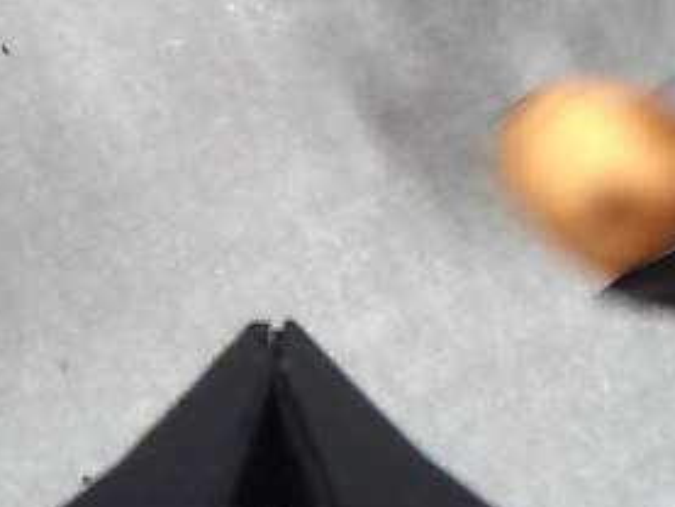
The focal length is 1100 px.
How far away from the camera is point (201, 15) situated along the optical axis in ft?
1.347

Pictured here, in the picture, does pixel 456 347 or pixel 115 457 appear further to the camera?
pixel 456 347

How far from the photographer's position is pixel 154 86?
15.56 inches

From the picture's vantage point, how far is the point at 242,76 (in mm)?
412

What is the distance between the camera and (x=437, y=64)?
45.4 centimetres

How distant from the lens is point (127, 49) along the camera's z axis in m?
0.394

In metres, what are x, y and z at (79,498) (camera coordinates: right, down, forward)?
(-0.021, 0.020, 0.091)

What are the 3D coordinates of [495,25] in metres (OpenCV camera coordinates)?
(0.068, -0.098, 0.473)

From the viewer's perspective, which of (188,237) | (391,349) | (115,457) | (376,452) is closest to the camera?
(376,452)

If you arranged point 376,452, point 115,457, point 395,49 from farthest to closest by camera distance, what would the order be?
point 395,49 → point 115,457 → point 376,452

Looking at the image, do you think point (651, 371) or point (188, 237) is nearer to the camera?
point (188, 237)

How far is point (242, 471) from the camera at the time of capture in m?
0.100

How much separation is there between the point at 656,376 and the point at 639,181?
0.151 meters

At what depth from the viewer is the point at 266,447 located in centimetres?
11.2

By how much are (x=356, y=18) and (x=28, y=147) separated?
148mm

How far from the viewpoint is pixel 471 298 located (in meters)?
0.433

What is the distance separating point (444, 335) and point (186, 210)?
109mm

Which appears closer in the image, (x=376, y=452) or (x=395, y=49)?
(x=376, y=452)

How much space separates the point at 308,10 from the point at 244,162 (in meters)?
0.073

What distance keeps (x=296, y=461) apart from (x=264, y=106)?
0.320 metres

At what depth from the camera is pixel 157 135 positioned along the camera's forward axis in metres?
0.391

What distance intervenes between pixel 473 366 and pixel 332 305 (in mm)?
61

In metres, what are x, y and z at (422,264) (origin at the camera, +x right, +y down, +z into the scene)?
(0.032, 0.004, 0.427)
